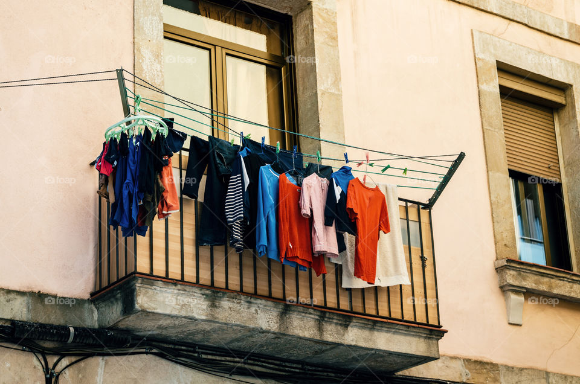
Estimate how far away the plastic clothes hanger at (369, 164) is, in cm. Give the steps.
Edges: (366, 152), (365, 183)
Actual size ≈ 29.6 cm
Size in the image = √((366 − 365)² + (183 − 152)²) = 31 px
Focal length ≈ 960 px
Distance = focal length × actual size ÷ size in the image = 960 × 29.6 ÷ 31 = 916.6 cm
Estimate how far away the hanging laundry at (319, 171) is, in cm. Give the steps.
Edges: (303, 170), (333, 172)
Actual size ≈ 26.2 cm
Size in the image = √((333 − 303)² + (172 − 170)²) = 30 px
Distance = focal length × actual size ÷ size in the image = 960 × 26.2 ÷ 30 = 838.4 cm
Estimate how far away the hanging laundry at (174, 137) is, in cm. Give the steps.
Edges: (172, 117), (176, 153)
Actual size ≈ 28.0 cm
Size in the image = √((176 − 172)² + (153 − 117)²) = 36 px
Distance = focal length × actual size ÷ size in the image = 960 × 28.0 ÷ 36 = 746.7 cm
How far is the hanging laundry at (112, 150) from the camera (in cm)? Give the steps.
Edges: (116, 138), (110, 163)
Actual size ≈ 20.1 cm
Size in the image = √((116 − 110)² + (163 − 138)²) = 26 px
Distance = focal length × actual size ÷ size in the image = 960 × 20.1 ÷ 26 = 742.2 cm
